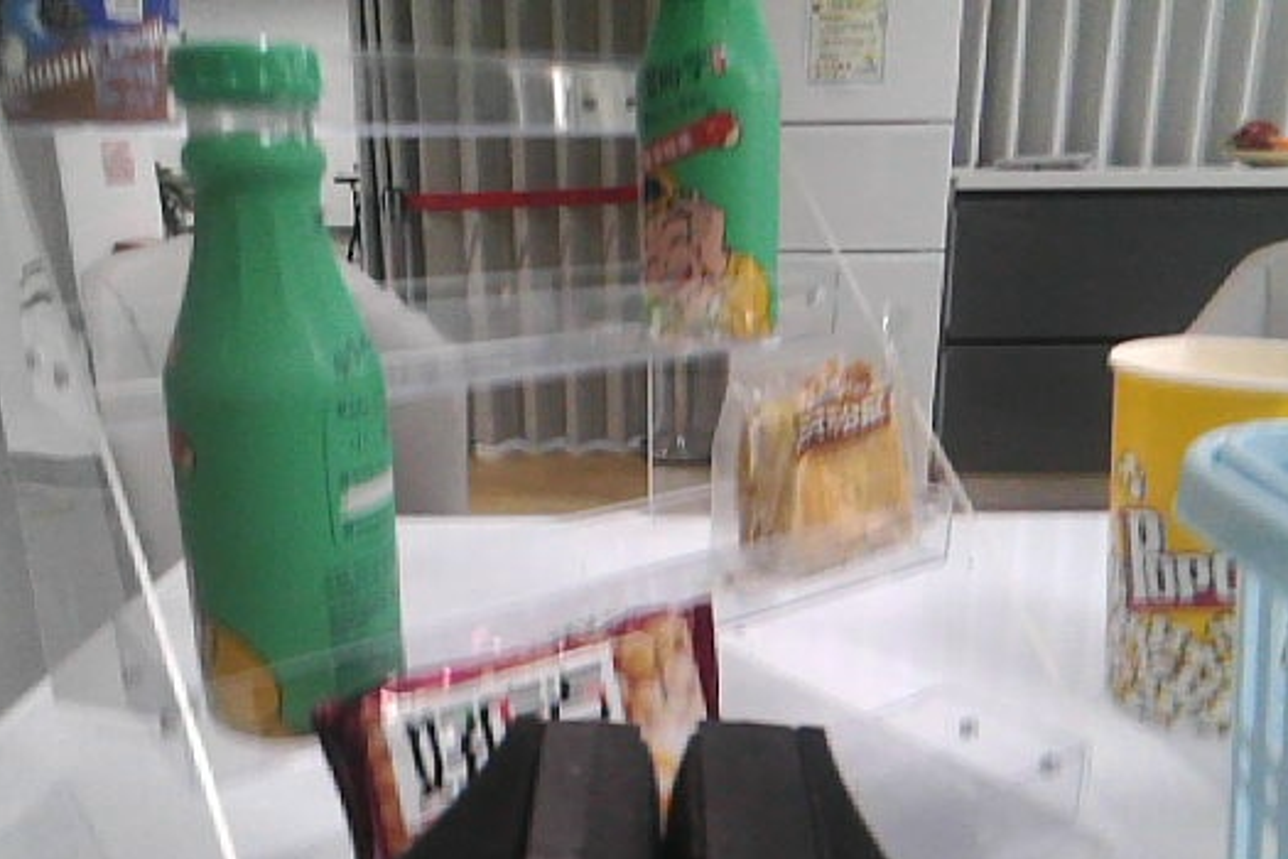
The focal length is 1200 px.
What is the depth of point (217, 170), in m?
0.34
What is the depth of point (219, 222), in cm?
34.7
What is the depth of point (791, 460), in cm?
49.4
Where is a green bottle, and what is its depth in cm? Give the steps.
Pixel: (278, 442)
Endpoints: (162, 394), (384, 374)
Span in pixels = √((384 − 162)² + (394 − 374)²) = 223 px
Physical span ≈ 6.4 cm
Depth = focal length × physical span / span in pixels = 1200 × 6.4 / 223 = 34.4 cm
